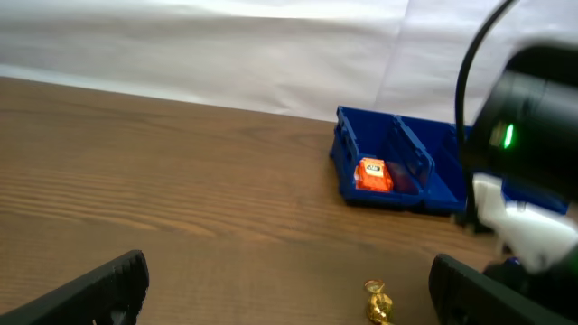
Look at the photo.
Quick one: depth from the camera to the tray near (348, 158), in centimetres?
The distance between the lens and the tray near (348, 158) is 42.5 centimetres.
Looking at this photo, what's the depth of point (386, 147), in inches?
Point (386, 147) is at a depth of 20.0 inches.
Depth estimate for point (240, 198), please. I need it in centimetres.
The estimated depth of point (240, 198) from the camera is 38.2 centimetres.
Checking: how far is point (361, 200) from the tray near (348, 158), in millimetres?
The estimated distance from the tray near (348, 158) to point (361, 200) is 65 millimetres.
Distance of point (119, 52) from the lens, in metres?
Point (119, 52) is at a depth of 0.555 metres.
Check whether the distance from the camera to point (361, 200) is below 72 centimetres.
Yes.
